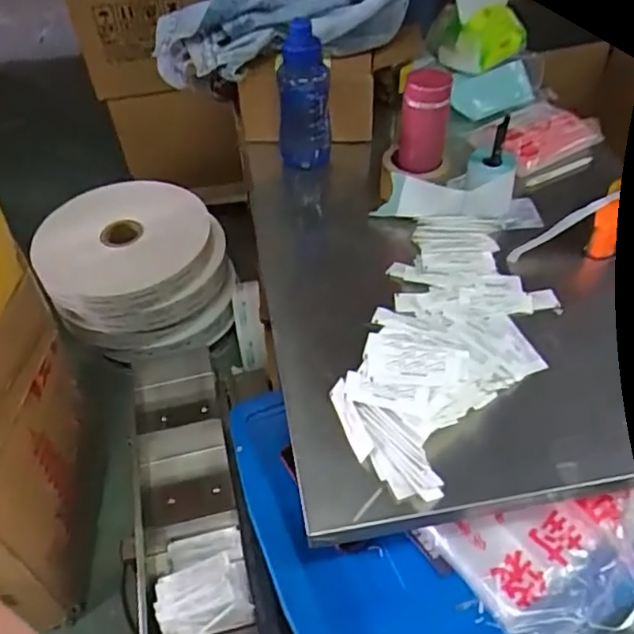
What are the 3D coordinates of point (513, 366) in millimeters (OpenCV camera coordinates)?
(230, 58, 706)

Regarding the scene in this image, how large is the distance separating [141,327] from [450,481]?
2.886 ft

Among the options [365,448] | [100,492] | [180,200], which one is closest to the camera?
[365,448]

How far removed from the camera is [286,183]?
1.034 metres

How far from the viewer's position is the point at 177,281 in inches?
51.49

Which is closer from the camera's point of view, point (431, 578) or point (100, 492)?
point (431, 578)

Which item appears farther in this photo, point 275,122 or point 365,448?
point 275,122

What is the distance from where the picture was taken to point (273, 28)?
96.4 cm

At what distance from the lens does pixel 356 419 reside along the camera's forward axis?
64.9 centimetres

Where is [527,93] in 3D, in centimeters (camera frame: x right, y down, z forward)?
(38.6, -41.0, 110.4)

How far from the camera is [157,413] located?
3.677 feet

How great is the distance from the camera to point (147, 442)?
36.02 inches

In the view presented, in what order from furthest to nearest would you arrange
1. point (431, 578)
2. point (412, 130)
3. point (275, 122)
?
1. point (275, 122)
2. point (412, 130)
3. point (431, 578)

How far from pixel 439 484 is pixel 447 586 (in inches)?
7.64

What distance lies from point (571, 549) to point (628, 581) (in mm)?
66

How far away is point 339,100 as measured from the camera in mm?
1013

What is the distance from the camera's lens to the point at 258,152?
111.8 cm

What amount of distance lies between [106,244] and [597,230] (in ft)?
3.225

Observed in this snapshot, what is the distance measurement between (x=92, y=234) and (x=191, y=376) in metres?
0.471

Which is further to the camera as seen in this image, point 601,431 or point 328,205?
point 328,205

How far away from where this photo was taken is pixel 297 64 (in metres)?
0.938

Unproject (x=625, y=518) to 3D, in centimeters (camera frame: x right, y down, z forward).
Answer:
(37.0, 24.1, 72.1)

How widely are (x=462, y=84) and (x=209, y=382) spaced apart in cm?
72.0
